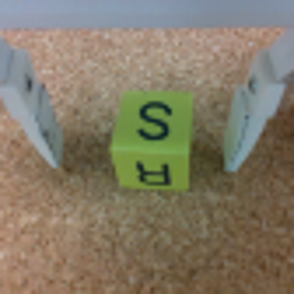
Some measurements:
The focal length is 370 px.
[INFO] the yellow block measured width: 33 mm.
